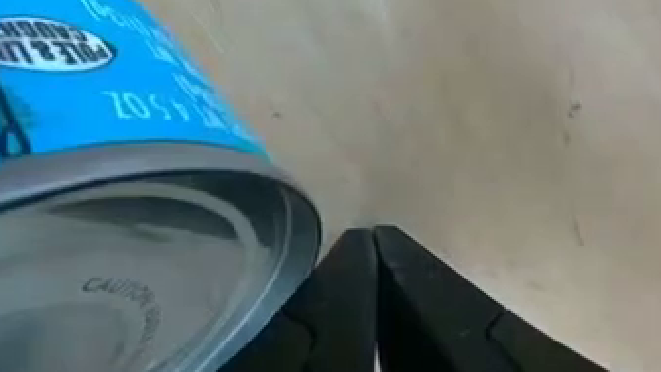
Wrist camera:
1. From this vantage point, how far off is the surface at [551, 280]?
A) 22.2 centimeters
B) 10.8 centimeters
B)
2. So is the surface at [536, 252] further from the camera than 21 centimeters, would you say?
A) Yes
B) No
B)
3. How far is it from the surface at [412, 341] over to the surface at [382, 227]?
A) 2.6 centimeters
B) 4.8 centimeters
A)
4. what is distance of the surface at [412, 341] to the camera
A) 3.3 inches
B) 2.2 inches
A)
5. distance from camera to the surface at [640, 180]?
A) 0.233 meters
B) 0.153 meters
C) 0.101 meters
C)
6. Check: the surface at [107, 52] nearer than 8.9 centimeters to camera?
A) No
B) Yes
B)
